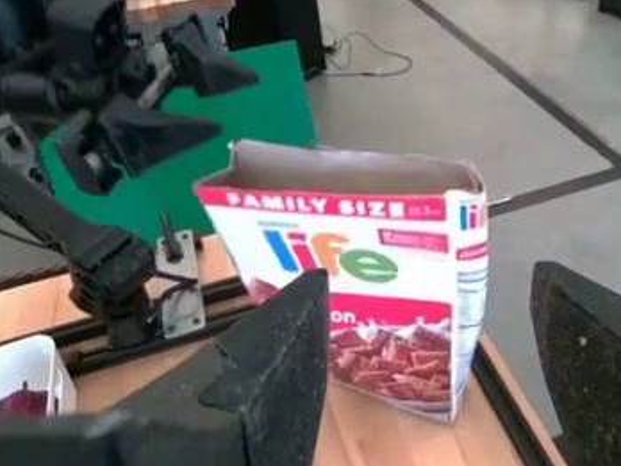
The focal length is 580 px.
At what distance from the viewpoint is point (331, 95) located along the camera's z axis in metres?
3.025

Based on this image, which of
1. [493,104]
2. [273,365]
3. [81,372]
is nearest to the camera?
[273,365]

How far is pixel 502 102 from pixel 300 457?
9.468 feet

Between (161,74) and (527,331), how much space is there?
58.77 inches

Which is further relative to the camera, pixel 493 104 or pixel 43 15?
pixel 493 104

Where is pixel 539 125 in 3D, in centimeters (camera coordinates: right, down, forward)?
(105.0, -48.9, 253.0)

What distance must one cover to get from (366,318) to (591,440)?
1.424 feet

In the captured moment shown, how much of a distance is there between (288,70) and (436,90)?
123.9 cm

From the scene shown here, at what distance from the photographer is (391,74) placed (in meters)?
3.115

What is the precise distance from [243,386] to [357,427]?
59.6 cm

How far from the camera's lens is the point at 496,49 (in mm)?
3182

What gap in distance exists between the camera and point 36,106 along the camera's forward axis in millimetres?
479

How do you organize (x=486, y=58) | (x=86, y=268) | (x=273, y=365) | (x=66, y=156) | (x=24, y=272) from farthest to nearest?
(x=486, y=58) > (x=24, y=272) > (x=86, y=268) > (x=66, y=156) > (x=273, y=365)

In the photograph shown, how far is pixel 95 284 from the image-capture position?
2.114ft

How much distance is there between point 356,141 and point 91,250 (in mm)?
2073

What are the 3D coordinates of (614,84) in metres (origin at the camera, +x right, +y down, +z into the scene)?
(1.522, -0.739, 2.712)

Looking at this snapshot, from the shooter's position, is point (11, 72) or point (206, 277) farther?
point (206, 277)

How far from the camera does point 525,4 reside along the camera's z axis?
364.2 cm

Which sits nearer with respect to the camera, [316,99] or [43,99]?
[43,99]

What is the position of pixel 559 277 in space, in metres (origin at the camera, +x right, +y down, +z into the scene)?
(0.041, 0.007, 0.093)

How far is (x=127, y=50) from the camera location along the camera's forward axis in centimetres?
47.1

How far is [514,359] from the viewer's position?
5.328 ft

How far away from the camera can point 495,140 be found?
2491 mm
